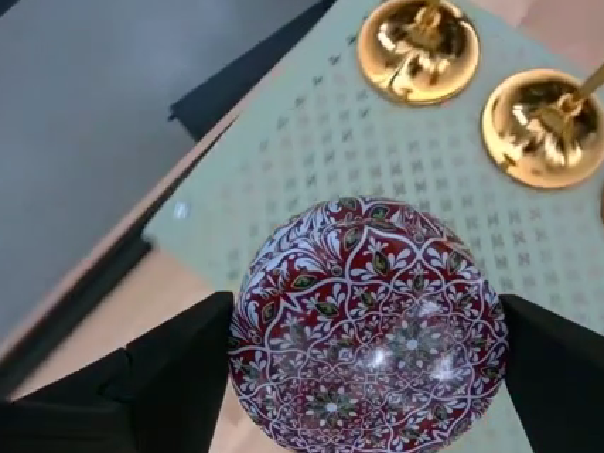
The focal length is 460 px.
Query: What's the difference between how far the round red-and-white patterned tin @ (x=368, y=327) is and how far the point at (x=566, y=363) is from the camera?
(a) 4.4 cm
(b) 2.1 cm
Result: (b) 2.1 cm
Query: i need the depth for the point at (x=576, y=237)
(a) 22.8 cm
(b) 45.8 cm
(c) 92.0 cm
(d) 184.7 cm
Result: (a) 22.8 cm
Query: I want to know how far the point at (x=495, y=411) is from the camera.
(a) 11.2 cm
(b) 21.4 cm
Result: (b) 21.4 cm
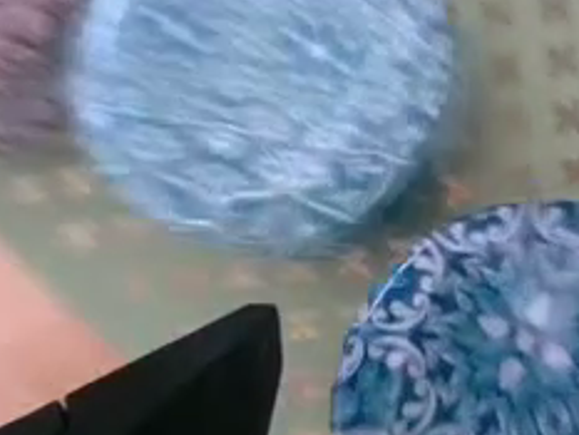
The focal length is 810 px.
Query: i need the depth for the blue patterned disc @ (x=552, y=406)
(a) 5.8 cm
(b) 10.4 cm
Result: (b) 10.4 cm
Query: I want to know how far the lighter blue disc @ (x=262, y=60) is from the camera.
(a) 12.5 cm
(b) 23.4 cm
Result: (a) 12.5 cm
